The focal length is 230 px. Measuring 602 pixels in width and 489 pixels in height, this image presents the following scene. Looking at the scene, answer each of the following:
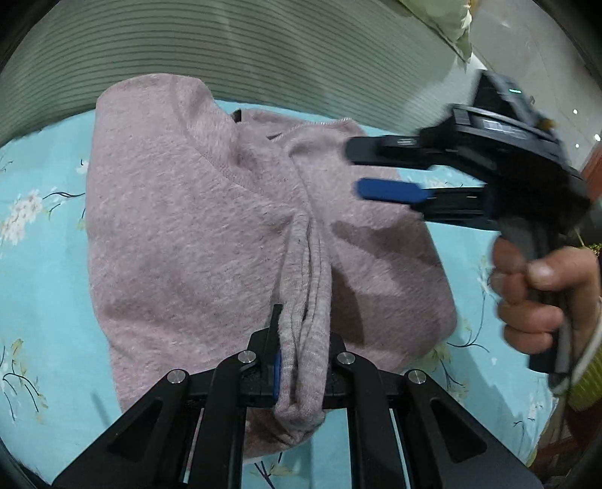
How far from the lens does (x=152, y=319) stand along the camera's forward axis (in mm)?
109

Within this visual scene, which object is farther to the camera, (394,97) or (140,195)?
(394,97)

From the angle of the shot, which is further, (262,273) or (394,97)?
(394,97)

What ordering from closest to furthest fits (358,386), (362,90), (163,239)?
(358,386) < (163,239) < (362,90)

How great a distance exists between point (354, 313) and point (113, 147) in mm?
208

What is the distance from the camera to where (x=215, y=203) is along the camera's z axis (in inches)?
4.93

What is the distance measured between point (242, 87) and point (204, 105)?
0.420 ft

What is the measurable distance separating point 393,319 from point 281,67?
12.91 inches

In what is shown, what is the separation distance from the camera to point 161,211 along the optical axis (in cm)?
11.7

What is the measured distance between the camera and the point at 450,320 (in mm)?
139

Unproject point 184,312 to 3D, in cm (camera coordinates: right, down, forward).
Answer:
(-6.1, 3.3, 11.4)

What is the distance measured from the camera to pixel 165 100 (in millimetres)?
148

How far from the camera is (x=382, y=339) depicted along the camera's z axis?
5.22 inches

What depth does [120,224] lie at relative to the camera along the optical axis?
11.0 cm

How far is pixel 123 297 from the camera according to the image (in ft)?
0.338

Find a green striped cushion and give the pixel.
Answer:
(233,49)

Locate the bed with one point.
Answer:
(41, 263)

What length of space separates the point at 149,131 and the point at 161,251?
102 millimetres

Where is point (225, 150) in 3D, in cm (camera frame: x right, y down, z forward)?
(-5.1, -7.5, 15.3)

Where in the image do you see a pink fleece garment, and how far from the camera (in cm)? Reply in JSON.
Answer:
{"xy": [181, 233], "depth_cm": 11.5}
